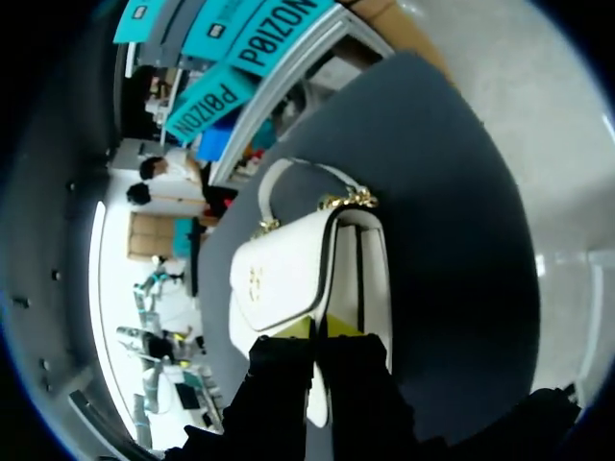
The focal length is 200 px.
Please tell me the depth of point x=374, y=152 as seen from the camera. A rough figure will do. 157 mm.
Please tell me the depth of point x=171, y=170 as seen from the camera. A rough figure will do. 1651 mm.
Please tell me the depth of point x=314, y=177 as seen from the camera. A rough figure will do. 218 mm.
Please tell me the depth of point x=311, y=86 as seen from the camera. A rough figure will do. 867 mm.
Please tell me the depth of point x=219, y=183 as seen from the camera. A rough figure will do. 956 mm.
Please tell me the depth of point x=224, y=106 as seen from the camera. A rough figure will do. 529 mm.
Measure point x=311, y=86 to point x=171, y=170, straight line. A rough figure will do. 1696 mm.
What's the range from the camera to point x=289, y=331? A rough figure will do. 97 mm.
